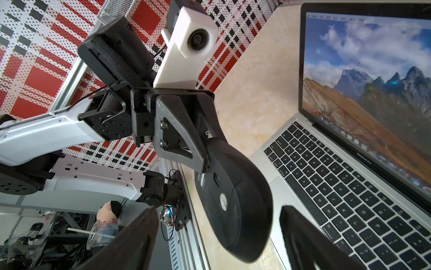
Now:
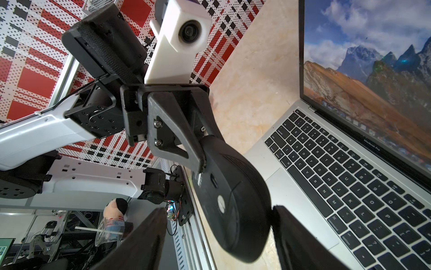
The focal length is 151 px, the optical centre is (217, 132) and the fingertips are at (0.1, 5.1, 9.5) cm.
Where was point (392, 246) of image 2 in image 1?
[382, 254]
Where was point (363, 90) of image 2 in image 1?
[356, 108]
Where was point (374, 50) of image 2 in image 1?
[366, 73]
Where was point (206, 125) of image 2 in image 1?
[210, 128]
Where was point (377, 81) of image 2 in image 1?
[368, 101]
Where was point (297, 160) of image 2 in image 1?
[295, 169]
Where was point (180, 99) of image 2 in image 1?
[186, 102]
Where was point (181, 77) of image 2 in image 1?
[188, 83]
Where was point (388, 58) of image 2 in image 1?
[377, 82]
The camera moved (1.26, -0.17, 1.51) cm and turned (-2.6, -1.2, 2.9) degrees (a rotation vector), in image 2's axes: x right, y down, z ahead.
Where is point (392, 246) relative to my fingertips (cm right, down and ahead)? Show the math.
Same point in image 1: (382, 254)
Lens distortion: small
Corrected for the turn = (382, 254) rotated by (2.6, 1.2, -2.9) degrees = (389, 237)
Parallax in y = 237 - 246 = -9 px, too small to triangulate
Depth ≈ 18.9 cm
Right of the camera ≈ 22.0 cm
Down from the camera ≈ 13.3 cm
From the fingertips = (right, down, depth) - fingertips = (22.0, 13.3, 18.9) - (0.1, 5.1, 9.5) = (21.9, 8.2, 9.4) cm
Would closing now pinch that exact spot? no
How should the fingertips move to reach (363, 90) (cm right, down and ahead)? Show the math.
Same point in image 1: (356, 108)
Lens distortion: small
Corrected for the turn = (356, 108) rotated by (2.6, 1.2, -2.9) degrees = (362, 93)
Parallax in y = 93 - 90 = 3 px, too small to triangulate
Depth ≈ 20.3 cm
Right of the camera ≈ 19.7 cm
Down from the camera ≈ -5.3 cm
From the fingertips = (right, down, depth) - fingertips = (19.7, -5.3, 20.3) - (0.1, 5.1, 9.5) = (19.6, -10.4, 10.8) cm
Would closing now pinch that exact spot? no
